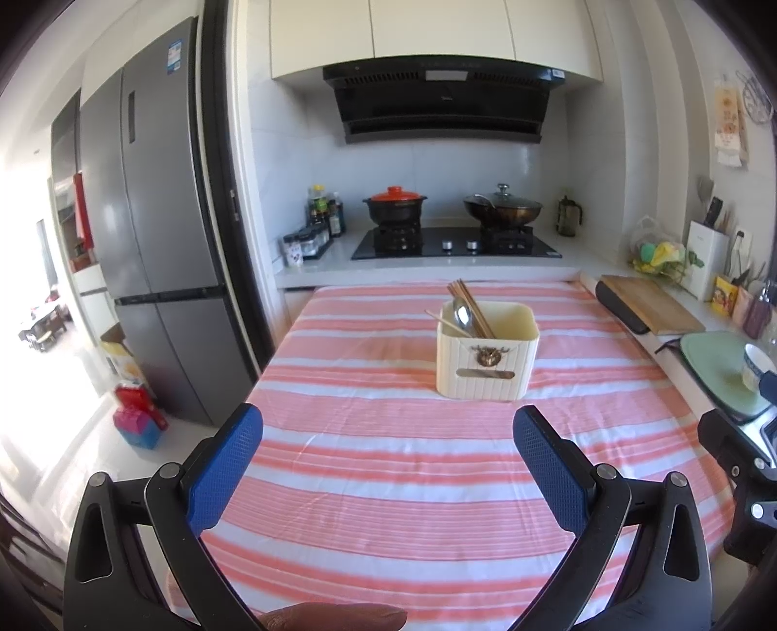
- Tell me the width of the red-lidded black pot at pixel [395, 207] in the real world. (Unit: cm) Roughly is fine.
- ~20 cm
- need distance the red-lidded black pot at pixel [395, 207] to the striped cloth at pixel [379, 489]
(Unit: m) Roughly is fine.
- ~0.94 m
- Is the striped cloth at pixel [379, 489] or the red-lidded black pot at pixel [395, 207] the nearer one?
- The striped cloth
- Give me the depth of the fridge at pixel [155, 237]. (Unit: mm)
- ~849 mm
